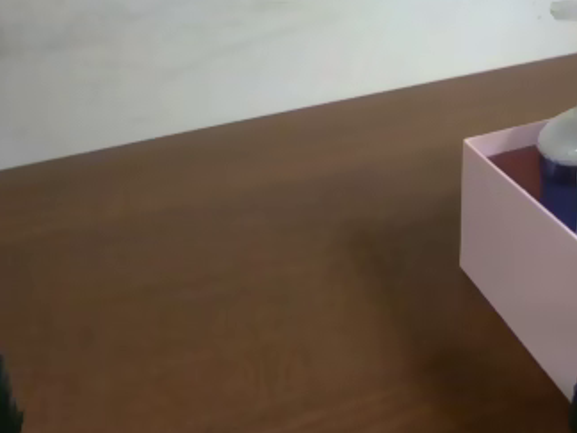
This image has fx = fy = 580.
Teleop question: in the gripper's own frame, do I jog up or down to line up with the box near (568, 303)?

Down.

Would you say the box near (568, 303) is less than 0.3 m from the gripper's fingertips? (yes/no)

Yes.

